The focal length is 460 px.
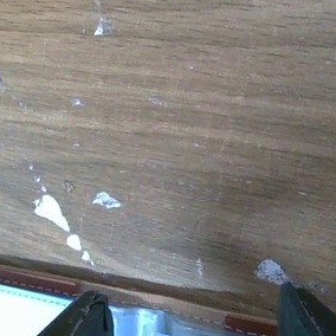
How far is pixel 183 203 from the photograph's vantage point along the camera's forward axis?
0.398 ft

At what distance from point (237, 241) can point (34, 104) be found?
0.240ft

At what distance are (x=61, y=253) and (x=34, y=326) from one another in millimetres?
21

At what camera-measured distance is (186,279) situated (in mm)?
121

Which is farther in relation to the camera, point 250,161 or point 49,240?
point 49,240

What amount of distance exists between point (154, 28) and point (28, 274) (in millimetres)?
80

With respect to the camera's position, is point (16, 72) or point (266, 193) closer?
point (266, 193)

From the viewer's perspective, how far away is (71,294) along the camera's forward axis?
0.128 meters

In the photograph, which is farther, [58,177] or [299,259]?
[58,177]

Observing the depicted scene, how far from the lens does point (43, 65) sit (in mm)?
140

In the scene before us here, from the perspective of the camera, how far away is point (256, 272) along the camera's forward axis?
0.373ft

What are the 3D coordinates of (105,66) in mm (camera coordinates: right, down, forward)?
(-17, -29, 131)

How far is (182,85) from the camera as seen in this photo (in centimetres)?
12.2

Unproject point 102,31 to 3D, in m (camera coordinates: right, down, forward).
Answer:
(-0.019, -0.039, 0.132)

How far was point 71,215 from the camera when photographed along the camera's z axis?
0.445ft

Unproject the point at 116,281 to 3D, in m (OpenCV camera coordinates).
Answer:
(-0.014, 0.031, 0.130)

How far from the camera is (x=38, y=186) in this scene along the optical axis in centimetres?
14.1

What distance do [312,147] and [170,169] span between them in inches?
1.46

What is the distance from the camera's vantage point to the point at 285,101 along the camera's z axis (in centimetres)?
11.1

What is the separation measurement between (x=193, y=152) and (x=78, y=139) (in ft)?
0.117

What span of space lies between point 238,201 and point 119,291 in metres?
0.042
